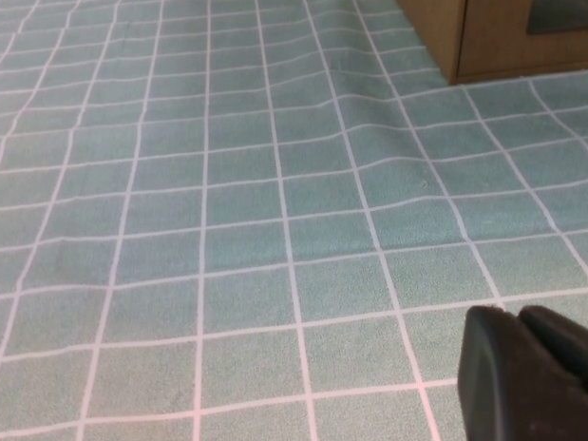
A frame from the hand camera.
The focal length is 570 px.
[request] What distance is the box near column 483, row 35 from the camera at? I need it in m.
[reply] 0.399
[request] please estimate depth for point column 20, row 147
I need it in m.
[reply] 0.396
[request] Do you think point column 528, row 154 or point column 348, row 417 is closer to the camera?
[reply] point column 348, row 417
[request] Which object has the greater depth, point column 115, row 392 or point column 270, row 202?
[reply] point column 270, row 202
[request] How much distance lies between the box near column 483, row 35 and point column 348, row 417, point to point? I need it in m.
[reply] 0.285
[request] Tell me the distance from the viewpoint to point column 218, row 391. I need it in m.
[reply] 0.246
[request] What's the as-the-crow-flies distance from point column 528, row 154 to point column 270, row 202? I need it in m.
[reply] 0.161
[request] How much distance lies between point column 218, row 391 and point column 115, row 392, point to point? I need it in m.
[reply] 0.045
